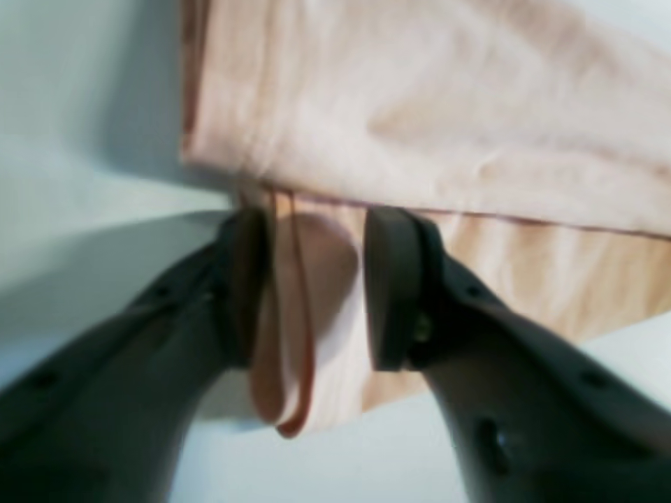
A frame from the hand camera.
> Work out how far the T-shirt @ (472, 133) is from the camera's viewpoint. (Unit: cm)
about 13.6 cm
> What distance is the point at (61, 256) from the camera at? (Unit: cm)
about 9.7 cm
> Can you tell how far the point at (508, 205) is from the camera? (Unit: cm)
about 14.5 cm
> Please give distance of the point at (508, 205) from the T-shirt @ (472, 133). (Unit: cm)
about 3.1 cm
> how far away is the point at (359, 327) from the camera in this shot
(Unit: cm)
about 12.0 cm
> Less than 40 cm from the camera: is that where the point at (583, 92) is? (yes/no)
yes
